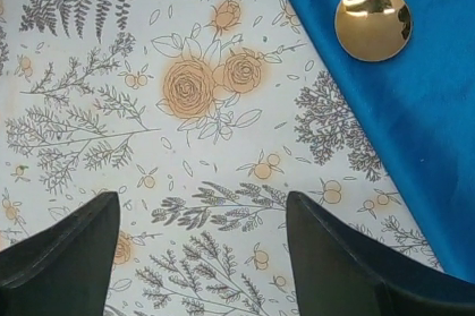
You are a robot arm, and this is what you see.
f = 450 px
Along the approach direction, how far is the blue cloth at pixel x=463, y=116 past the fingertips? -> 8.8 centimetres.
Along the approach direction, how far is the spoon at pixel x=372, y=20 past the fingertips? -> 13.1 centimetres.
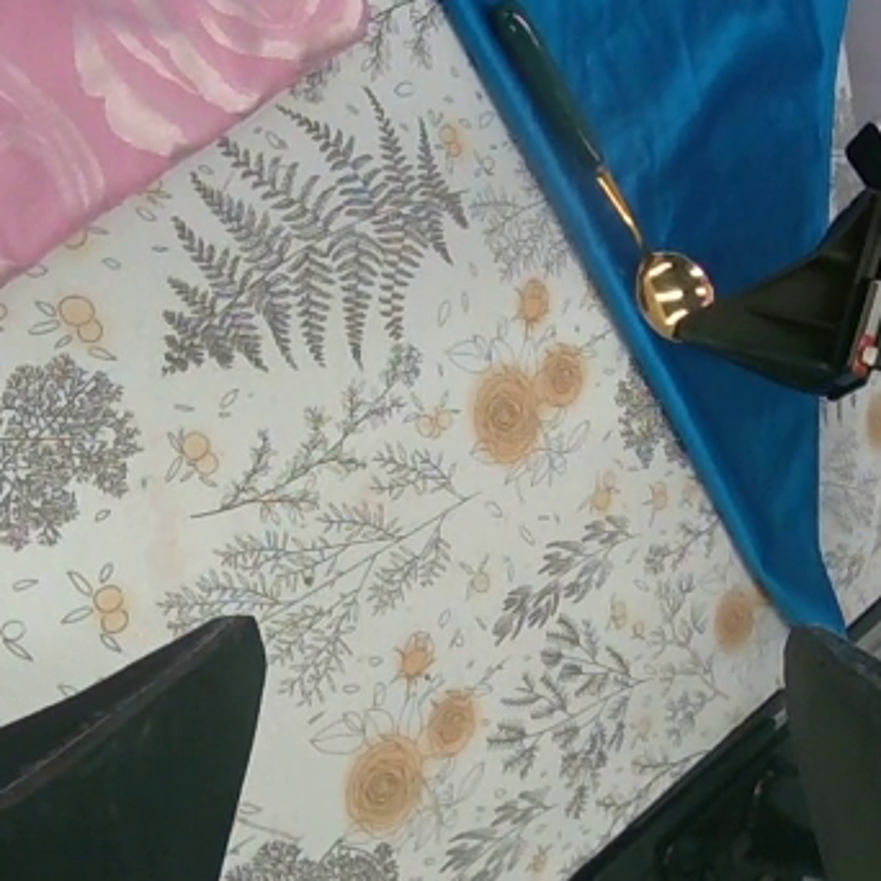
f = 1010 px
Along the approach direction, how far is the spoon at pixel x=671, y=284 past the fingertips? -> 34.0 centimetres.
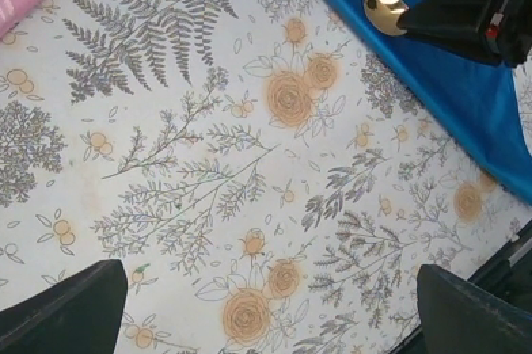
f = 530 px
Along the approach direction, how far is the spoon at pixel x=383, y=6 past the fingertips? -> 34.4 centimetres.
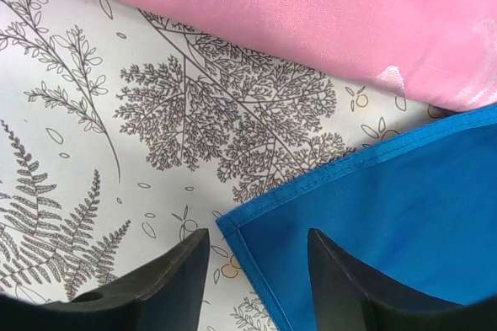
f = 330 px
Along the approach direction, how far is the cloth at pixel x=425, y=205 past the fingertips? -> 2.2 centimetres.
